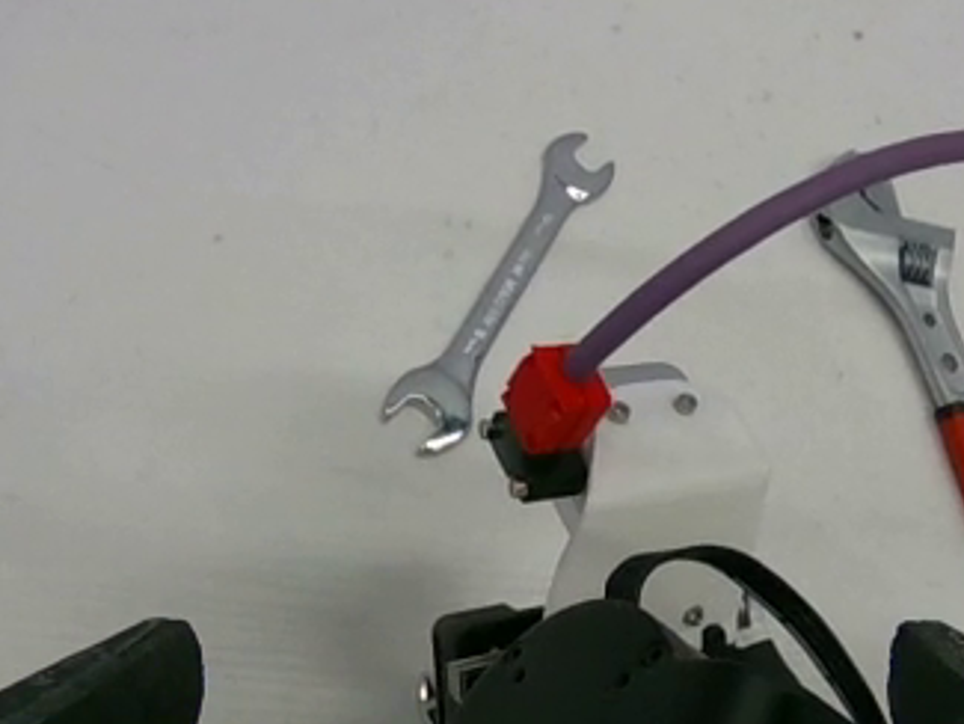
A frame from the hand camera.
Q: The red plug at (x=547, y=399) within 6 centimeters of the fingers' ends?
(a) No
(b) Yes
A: a
